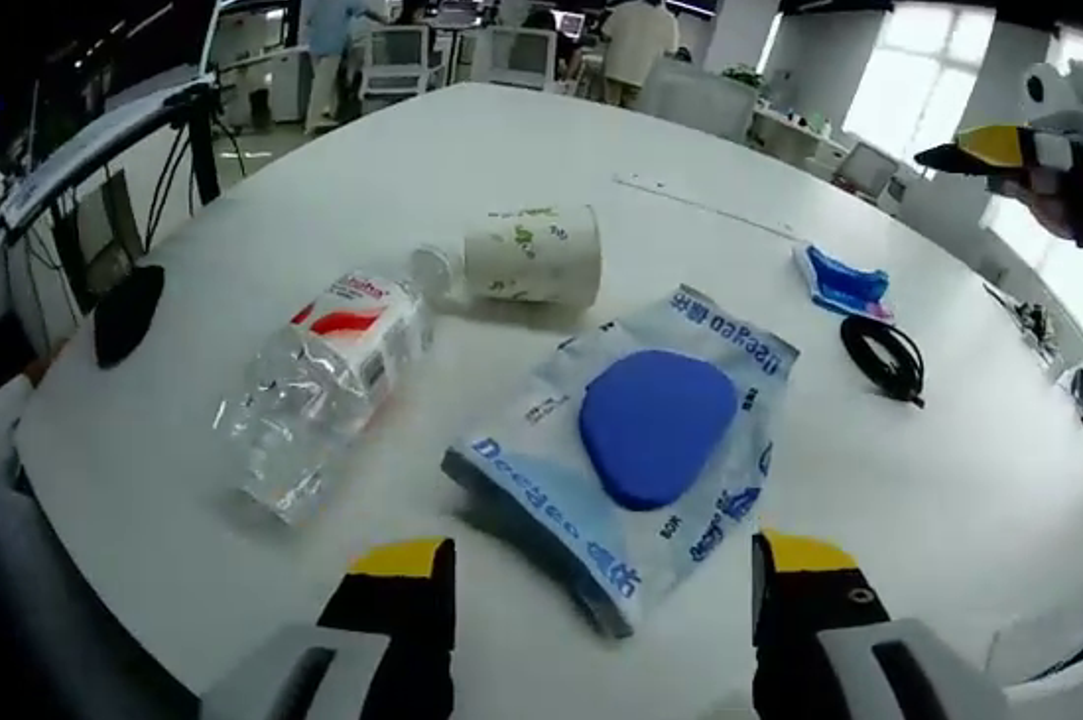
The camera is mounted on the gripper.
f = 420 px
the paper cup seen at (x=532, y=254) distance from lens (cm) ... 23.4
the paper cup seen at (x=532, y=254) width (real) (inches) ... 3.2
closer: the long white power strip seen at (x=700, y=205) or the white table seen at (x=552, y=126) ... long white power strip
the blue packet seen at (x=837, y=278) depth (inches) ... 16.1
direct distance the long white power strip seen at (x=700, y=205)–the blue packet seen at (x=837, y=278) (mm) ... 195
